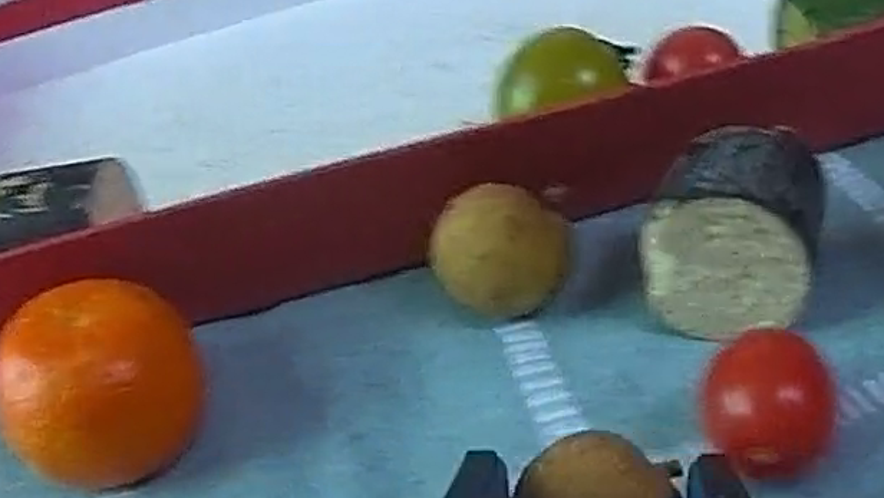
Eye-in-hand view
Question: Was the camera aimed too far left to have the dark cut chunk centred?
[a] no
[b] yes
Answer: [b]

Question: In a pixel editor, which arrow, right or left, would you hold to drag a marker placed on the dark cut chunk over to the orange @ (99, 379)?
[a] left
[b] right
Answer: [a]

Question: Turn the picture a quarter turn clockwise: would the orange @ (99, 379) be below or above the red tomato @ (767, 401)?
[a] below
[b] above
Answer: [b]

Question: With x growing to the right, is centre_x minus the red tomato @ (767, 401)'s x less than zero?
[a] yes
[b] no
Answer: [a]

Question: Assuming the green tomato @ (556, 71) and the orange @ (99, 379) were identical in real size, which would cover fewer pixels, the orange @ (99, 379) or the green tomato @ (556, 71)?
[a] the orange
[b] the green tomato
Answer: [b]

